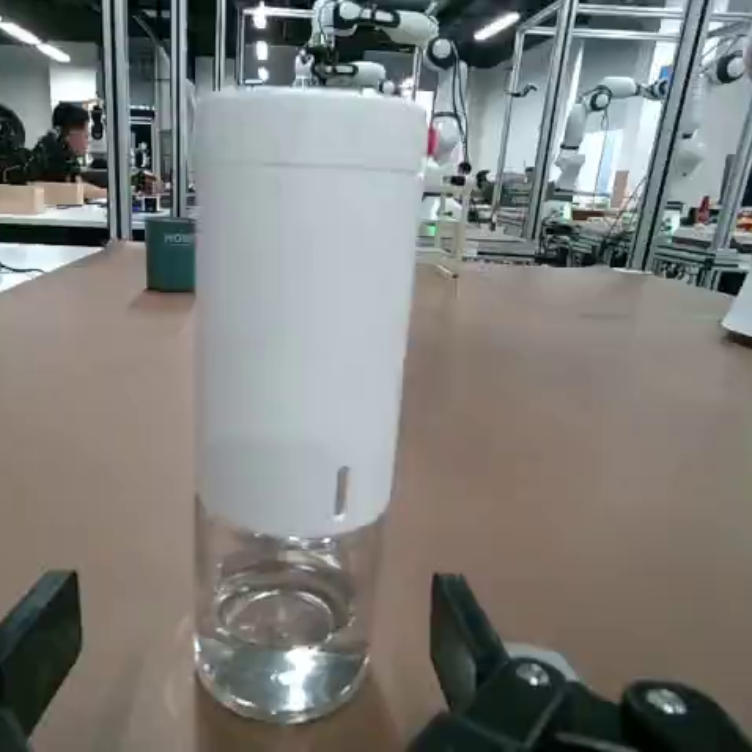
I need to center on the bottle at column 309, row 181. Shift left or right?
right
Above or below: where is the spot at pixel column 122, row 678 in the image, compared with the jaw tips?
below
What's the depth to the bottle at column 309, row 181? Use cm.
13.7 centimetres
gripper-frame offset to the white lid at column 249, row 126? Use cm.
0.1 centimetres left / 11.0 centimetres up / 0.6 centimetres back
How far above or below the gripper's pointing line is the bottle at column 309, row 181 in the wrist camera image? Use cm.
9.8 centimetres up
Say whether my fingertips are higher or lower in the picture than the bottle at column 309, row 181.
lower
